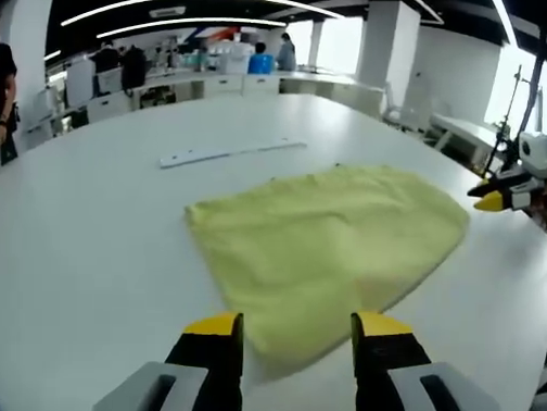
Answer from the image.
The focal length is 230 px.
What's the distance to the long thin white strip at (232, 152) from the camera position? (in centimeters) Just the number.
40.3
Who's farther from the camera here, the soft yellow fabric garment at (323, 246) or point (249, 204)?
point (249, 204)
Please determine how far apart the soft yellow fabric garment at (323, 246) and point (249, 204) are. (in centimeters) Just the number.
10.2
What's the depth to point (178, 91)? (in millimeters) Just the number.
4049
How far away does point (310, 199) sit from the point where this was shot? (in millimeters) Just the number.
282
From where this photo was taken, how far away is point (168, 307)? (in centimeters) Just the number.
16.3
